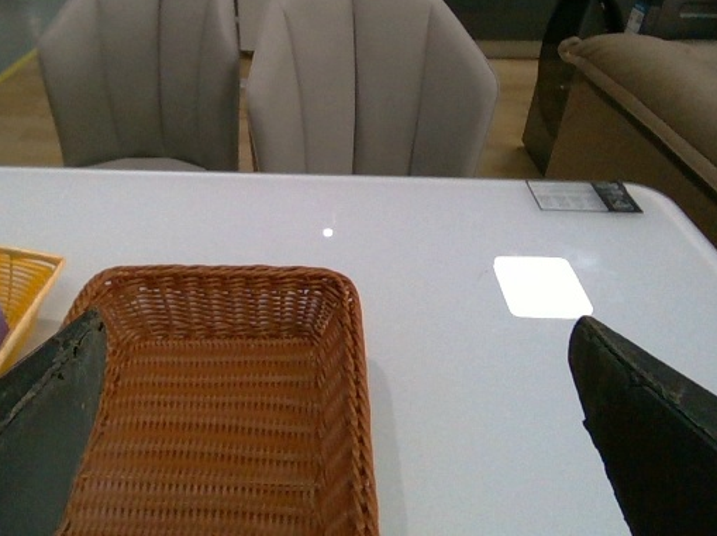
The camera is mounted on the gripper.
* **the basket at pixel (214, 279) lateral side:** Left
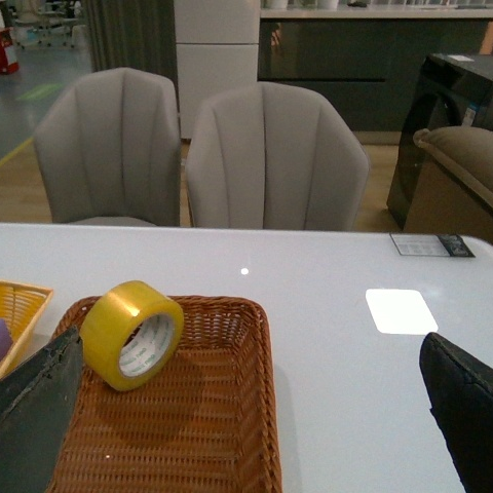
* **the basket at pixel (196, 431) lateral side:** Left
